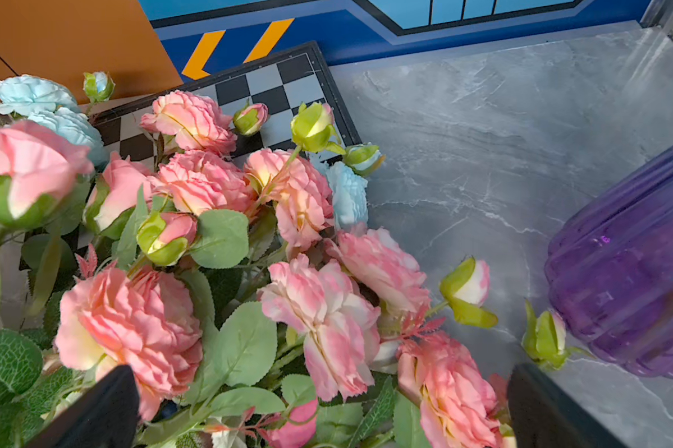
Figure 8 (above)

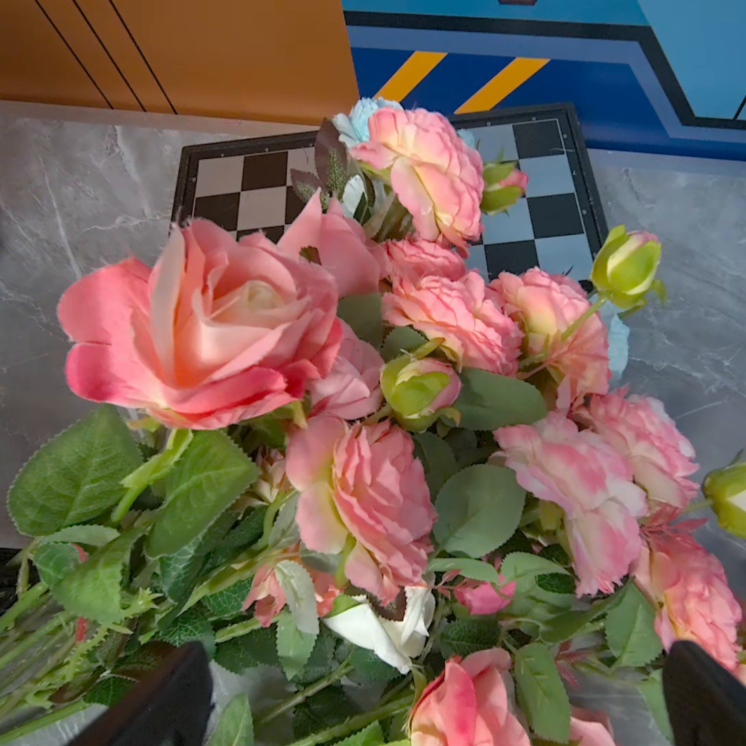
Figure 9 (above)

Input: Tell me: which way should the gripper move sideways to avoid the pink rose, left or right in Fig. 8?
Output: right
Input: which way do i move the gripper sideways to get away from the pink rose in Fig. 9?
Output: right
